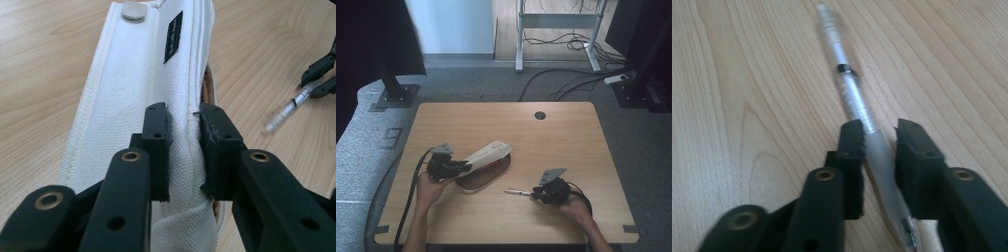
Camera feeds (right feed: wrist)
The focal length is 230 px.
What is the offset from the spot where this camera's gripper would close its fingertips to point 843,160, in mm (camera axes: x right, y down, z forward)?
(-17, 4, -41)

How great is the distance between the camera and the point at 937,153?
0.226 feet

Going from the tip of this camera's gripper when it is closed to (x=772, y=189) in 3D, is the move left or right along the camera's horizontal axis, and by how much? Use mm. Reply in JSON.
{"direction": "left", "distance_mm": 50}

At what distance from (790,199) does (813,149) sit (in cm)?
2.6

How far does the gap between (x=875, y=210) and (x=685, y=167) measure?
96mm

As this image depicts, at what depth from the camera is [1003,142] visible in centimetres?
10.7

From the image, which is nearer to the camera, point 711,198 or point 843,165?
point 843,165

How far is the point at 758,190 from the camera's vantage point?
11.1 centimetres

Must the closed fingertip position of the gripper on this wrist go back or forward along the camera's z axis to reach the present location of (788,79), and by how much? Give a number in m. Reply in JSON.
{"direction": "forward", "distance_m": 0.024}

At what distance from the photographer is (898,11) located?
14.8 centimetres

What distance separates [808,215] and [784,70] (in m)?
0.104

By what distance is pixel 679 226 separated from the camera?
10.9 centimetres

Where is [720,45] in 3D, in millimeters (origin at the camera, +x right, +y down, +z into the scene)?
(-75, -51, 150)

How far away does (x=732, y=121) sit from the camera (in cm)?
12.8

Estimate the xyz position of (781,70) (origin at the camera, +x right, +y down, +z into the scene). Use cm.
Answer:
(-3.4, -3.3, 13.8)

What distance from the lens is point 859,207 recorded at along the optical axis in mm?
73

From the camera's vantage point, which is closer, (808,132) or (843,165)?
(843,165)

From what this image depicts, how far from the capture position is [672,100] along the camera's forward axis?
5.40 inches

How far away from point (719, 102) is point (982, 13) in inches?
6.71

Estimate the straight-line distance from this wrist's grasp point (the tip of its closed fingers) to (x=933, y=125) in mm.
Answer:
31

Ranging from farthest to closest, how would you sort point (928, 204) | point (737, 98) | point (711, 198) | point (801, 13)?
point (801, 13)
point (737, 98)
point (711, 198)
point (928, 204)

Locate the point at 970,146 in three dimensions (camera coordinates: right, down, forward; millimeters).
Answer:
(65, 10, 108)

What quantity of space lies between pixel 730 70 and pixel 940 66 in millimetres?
124

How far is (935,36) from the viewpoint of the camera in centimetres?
13.7

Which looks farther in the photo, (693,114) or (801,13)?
(801,13)

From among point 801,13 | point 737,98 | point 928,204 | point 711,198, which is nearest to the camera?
point 928,204

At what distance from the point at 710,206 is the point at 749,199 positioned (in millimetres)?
18
